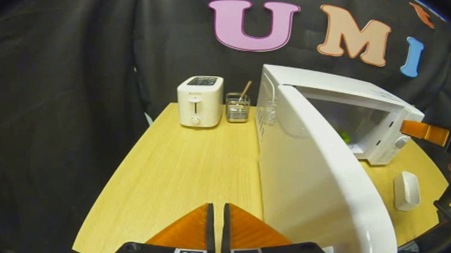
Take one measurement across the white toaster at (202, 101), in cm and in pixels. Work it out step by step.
Actual span ~ 13.2 cm
Edges: (178, 101), (222, 101)
Apparent span = 222 - 178 = 44 px
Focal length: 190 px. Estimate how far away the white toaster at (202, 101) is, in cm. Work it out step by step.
Depth = focal length * actual span / apparent span = 190 * 13.2 / 44 = 57.0 cm
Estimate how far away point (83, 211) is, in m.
0.49
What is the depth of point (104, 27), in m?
0.44
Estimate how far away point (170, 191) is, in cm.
36.7
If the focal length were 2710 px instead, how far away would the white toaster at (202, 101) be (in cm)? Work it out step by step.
Depth = focal length * actual span / apparent span = 2710 * 13.2 / 44 = 813.0 cm
